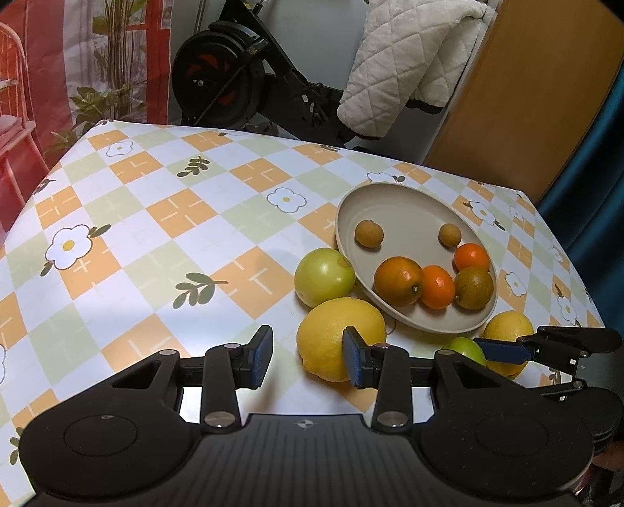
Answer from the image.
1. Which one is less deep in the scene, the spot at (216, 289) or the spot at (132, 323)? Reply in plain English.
The spot at (132, 323) is closer.
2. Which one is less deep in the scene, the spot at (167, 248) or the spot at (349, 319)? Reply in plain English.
The spot at (349, 319) is closer.
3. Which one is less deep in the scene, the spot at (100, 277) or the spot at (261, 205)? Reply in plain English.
The spot at (100, 277) is closer.
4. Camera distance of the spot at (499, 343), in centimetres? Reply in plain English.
It's about 19.9cm away.
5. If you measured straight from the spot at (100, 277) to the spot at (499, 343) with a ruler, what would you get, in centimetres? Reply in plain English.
About 34.4cm apart.
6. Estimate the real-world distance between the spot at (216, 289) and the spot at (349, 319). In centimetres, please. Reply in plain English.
Just about 11.4cm.
